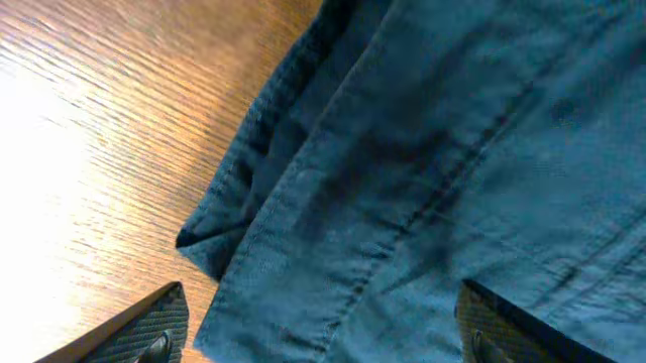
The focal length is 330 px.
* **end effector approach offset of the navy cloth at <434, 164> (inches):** 0.4
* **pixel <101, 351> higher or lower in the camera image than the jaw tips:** lower
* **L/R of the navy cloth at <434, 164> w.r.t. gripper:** right
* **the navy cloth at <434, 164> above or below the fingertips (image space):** above
